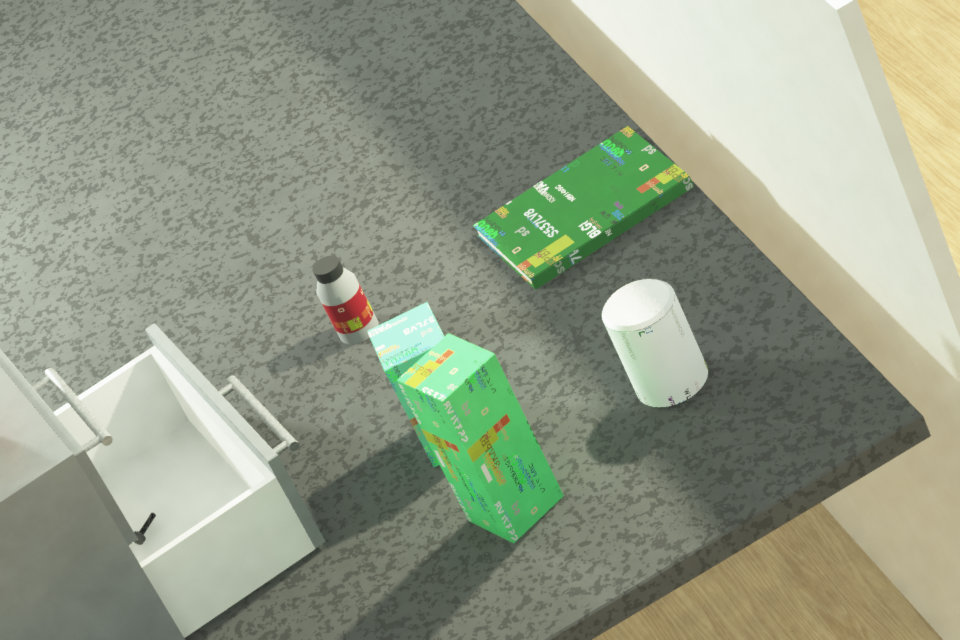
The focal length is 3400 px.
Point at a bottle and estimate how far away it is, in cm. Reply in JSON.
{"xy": [343, 300], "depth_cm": 354.6}
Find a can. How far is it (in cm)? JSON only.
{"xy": [655, 343], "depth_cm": 325.9}
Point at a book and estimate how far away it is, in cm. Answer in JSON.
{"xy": [582, 207], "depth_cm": 358.9}
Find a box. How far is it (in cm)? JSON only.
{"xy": [480, 437], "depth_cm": 317.9}
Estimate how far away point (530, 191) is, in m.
3.65
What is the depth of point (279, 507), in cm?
330.0
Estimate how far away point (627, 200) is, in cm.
356.9
